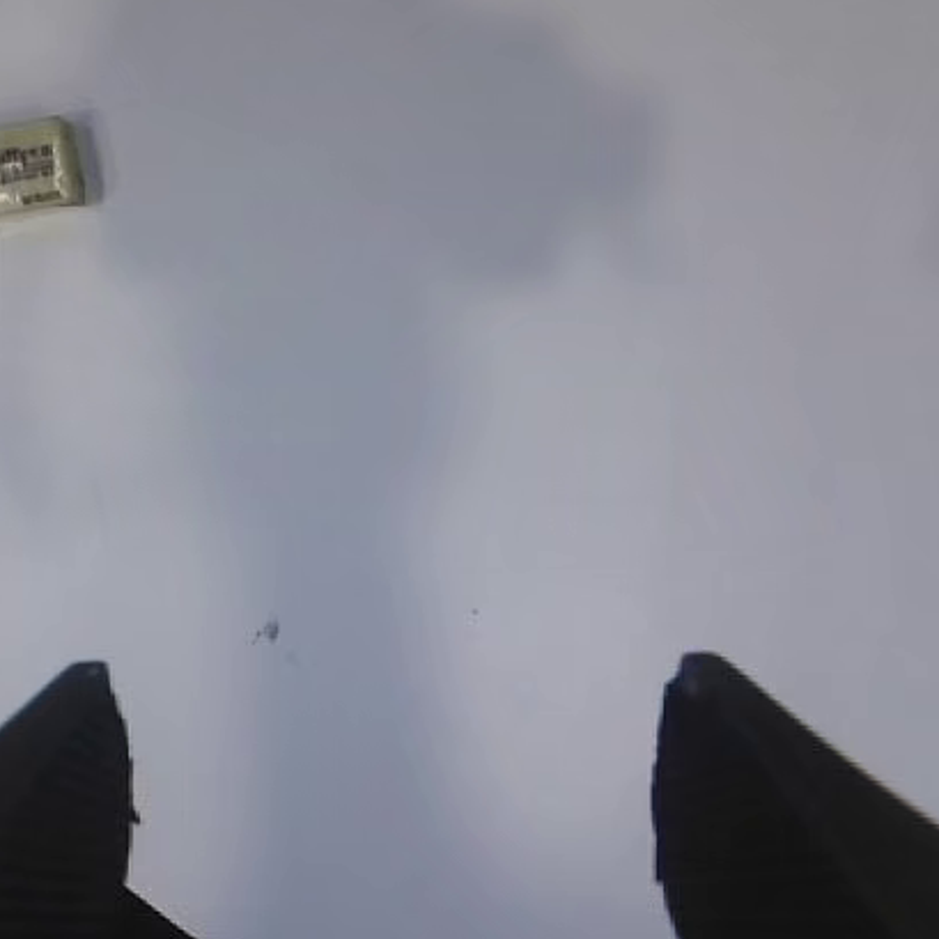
Prompt: From the fingertips, how far forward (along the gripper axis) is the eraser at (12, 171) (millimetres)? Leave out the unit.
Response: 196

Prompt: What left-right shift would put the TCP in line with the eraser at (12, 171) (millimetres)?
Response: 91 left

Prompt: From the camera's perspective on the wrist, up or down to point at the eraser at (12, 171)?
Response: up

